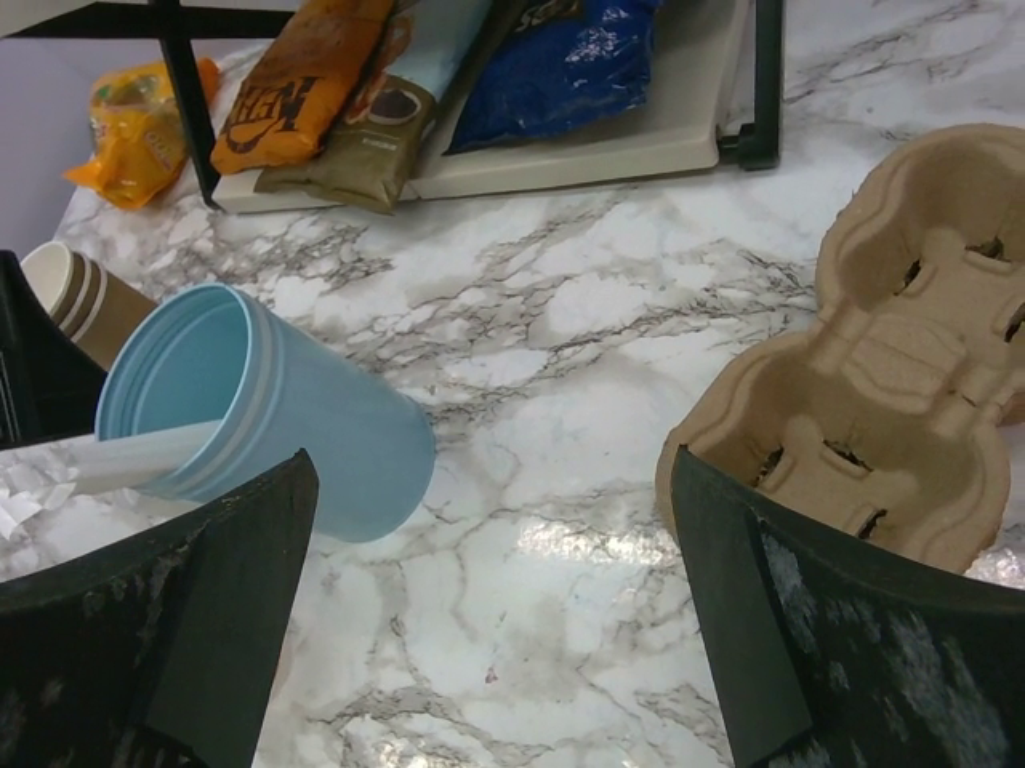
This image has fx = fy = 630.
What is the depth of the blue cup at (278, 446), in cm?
35.4
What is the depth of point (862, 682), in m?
0.067
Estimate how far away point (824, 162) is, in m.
0.368
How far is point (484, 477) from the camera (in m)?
0.388
